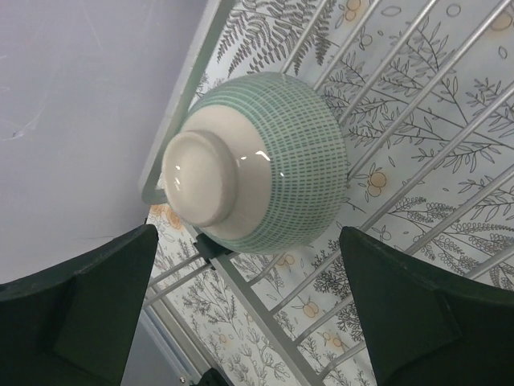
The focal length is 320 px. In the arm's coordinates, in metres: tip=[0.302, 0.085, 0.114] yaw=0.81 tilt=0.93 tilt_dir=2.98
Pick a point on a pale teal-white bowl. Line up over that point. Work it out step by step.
Pale teal-white bowl: at (254, 164)
Where the gripper would land: (259, 229)
Offset right in the picture ≈ 0.001 m
Offset up in the picture ≈ 0.033 m
Picture right, in the arm's axes = (cos(yaw), sin(yaw)) = (cos(0.81), sin(0.81)) = (0.689, 0.724)
Picture up, in the arm's axes = (-sin(yaw), cos(yaw)) = (-0.724, 0.689)
Move = offset right × picture right + offset up × picture up = 0.001 × (0.689, 0.724) + 0.033 × (-0.724, 0.689) = (-0.023, 0.023) m
New position = tip + move = (0.302, 0.085) + (-0.023, 0.023) = (0.279, 0.108) m
Distance to move = √((-0.023)² + 0.023²) = 0.033 m
Lined up already (within 0.02 m)? 0.033 ≥ 0.02, so no
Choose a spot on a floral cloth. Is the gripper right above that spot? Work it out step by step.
Floral cloth: at (263, 30)
Where the gripper would land: (259, 229)
Offset right in the picture ≈ -0.057 m
Offset up in the picture ≈ 0.127 m
Picture right, in the arm's axes = (cos(yaw), sin(yaw)) = (cos(0.81), sin(0.81)) = (0.689, 0.724)
Picture up, in the arm's axes = (-sin(yaw), cos(yaw)) = (-0.724, 0.689)
Move = offset right × picture right + offset up × picture up = -0.057 × (0.689, 0.724) + 0.127 × (-0.724, 0.689) = (-0.131, 0.046) m
New position = tip + move = (0.302, 0.085) + (-0.131, 0.046) = (0.171, 0.131) m
Distance to move = √((-0.131)² + 0.046²) = 0.139 m
Lined up (within 0.02 m)? 0.139 ≥ 0.02, so no
